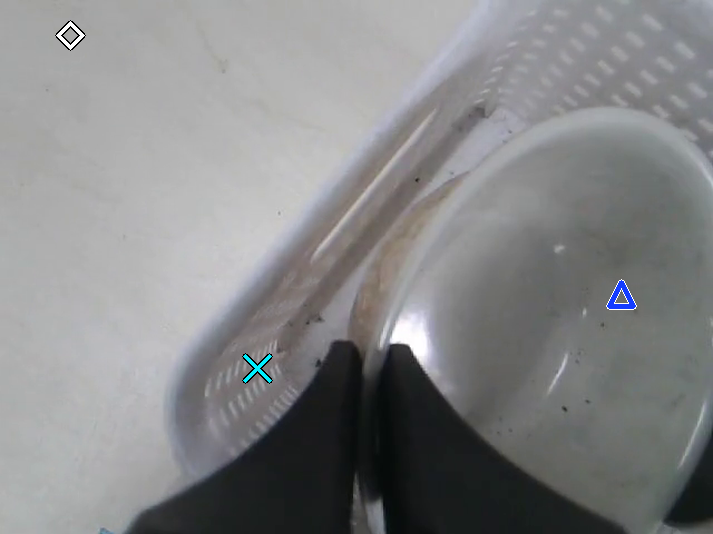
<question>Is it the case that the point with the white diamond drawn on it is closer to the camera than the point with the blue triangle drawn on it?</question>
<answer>no</answer>
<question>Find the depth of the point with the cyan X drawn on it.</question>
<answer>~0.199 metres</answer>
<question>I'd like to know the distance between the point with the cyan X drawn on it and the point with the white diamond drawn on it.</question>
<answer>~0.139 metres</answer>
